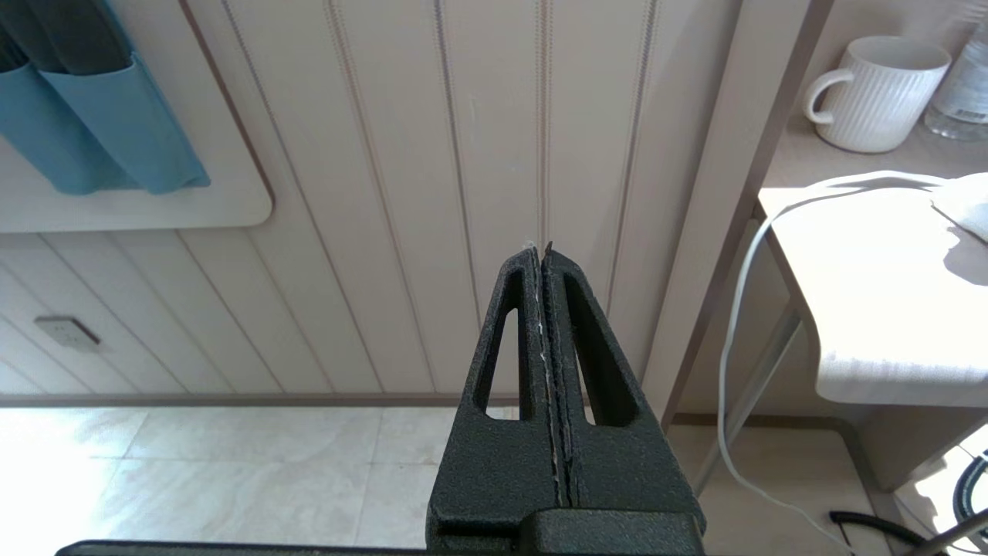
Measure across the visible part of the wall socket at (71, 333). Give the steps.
Physical size ≈ 11.2 cm
Endpoints: (47, 315), (95, 352)
Size in the image = √((95 - 47)² + (352 - 315)²) = 61 px
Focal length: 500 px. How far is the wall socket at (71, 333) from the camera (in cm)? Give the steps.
Depth = focal length · physical size / size in the image = 500 · 11.2 / 61 = 91.8 cm
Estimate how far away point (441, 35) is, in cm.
57.3
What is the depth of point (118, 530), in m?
1.00
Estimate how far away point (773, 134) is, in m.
0.45
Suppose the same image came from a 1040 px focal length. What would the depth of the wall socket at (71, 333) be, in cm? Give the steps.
Depth = focal length · physical size / size in the image = 1040 · 11.2 / 61 = 191.0 cm
